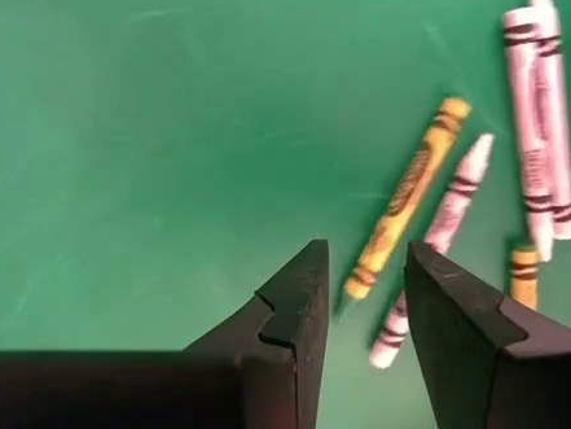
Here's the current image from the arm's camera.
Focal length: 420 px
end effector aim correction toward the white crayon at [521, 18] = 5 centimetres to the right; 6 centimetres up.
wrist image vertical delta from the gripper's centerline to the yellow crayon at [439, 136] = 2 centimetres up.
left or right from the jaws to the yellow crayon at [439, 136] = Right.
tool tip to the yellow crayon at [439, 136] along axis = 5 centimetres.
